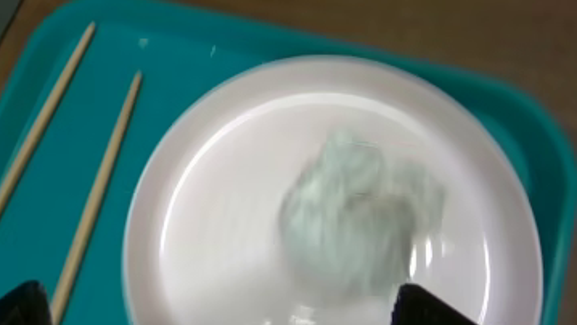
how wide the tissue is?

roughly 6.3 cm

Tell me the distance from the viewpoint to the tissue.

roughly 25.1 cm

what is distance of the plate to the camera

roughly 26.4 cm

